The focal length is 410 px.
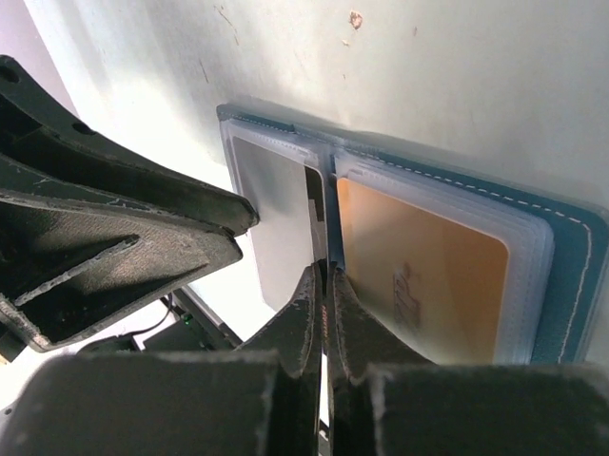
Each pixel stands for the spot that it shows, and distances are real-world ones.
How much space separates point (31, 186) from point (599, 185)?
156 millimetres

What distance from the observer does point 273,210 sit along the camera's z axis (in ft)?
0.551

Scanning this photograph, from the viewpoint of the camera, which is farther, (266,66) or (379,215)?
(266,66)

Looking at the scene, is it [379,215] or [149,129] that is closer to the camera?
[379,215]

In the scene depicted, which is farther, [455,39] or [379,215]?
[379,215]

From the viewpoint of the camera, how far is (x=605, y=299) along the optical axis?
3.12 inches

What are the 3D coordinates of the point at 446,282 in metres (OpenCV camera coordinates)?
(0.036, 0.014, 0.101)

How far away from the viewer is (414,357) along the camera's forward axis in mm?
76

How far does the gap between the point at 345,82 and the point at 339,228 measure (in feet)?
0.157

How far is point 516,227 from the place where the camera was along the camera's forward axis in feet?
0.261

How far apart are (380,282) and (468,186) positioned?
44 mm

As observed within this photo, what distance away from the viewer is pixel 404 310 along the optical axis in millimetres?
120

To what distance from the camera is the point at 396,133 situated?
10.7 cm

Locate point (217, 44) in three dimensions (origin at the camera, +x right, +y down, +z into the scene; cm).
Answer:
(-3.5, -7.4, 16.6)

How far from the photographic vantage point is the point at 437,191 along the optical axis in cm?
9.4

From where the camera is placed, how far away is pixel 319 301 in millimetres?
109

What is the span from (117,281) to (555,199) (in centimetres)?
14.8
